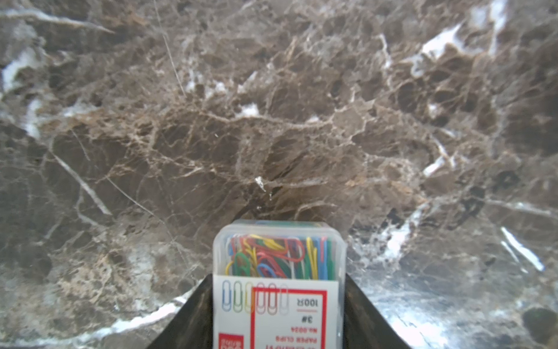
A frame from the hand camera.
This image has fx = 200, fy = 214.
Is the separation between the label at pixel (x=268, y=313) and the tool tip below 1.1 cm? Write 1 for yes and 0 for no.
0
